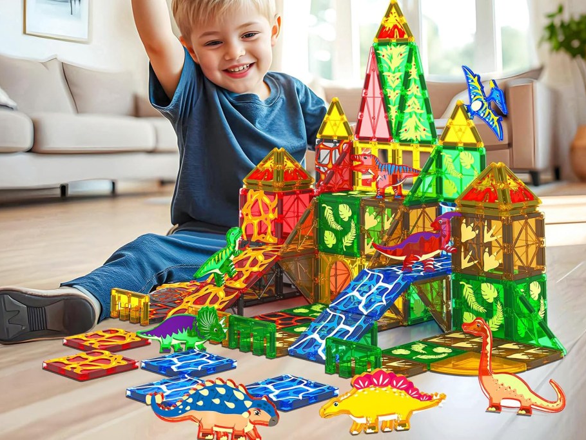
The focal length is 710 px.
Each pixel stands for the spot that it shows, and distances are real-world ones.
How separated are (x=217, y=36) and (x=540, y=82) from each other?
3.04 m

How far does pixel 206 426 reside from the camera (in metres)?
0.63

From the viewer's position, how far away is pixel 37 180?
3.09m

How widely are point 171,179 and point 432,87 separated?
62.6 inches

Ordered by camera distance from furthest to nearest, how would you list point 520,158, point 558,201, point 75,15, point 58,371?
point 75,15 > point 520,158 > point 558,201 > point 58,371

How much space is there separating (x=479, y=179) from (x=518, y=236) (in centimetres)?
9

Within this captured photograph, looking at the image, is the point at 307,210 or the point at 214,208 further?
the point at 214,208

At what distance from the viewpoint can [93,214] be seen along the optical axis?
2729mm

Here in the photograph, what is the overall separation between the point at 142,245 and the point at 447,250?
57 centimetres

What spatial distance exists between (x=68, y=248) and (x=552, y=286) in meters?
1.21

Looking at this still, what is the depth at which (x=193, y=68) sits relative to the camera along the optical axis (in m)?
1.36

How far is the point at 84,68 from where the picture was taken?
398cm

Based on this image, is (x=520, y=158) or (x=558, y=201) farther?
(x=520, y=158)

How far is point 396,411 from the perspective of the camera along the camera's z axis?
65 centimetres

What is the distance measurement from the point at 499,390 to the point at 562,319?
1.34 ft

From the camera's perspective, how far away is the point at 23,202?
3.19 metres

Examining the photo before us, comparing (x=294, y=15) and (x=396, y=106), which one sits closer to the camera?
(x=396, y=106)

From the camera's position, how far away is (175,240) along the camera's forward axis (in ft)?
4.22

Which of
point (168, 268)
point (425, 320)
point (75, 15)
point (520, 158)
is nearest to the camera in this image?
point (425, 320)

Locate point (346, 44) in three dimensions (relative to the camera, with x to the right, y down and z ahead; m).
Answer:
(0.37, -1.21, 4.88)

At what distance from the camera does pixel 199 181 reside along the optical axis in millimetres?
1409

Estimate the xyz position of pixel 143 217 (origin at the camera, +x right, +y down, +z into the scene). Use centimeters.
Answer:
(-55, -1, 259)

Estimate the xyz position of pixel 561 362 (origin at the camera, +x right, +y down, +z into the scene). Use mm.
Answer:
(320, 170, 842)
